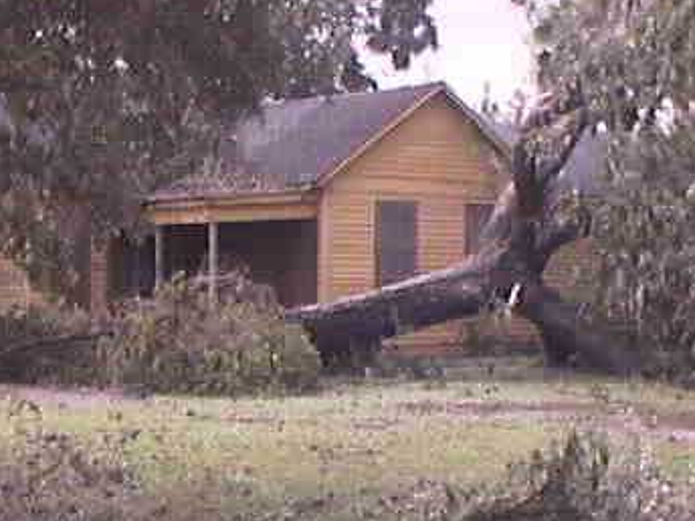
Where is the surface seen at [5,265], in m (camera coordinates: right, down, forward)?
(-6.63, 0.10, 37.25)

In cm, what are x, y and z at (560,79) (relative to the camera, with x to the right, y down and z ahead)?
(225, -191, 2020)

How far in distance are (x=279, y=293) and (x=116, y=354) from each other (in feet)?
33.5

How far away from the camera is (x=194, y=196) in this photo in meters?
33.2

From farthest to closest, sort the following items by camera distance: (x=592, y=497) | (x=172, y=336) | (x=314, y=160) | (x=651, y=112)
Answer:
(x=314, y=160)
(x=172, y=336)
(x=651, y=112)
(x=592, y=497)

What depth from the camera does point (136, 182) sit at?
48.1 ft

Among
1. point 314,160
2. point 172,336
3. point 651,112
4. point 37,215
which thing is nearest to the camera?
point 37,215

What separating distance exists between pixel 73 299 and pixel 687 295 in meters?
13.9

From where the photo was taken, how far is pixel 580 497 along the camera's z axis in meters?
11.6

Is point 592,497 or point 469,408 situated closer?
point 592,497

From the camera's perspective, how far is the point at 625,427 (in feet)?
63.1

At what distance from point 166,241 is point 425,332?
561 centimetres

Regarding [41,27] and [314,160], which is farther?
[314,160]

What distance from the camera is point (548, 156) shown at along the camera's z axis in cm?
2671

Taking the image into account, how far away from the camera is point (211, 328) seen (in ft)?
79.6

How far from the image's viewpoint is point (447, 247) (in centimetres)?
3471

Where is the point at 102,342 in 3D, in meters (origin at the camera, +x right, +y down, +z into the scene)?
(-3.22, 1.08, 25.17)

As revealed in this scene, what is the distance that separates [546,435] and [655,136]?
4.08 m

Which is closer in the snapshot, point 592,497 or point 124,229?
point 592,497

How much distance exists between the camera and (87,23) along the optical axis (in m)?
13.4

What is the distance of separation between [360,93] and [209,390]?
14.2m

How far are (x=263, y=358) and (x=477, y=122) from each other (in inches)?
456

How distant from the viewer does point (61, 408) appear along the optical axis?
21.4 meters
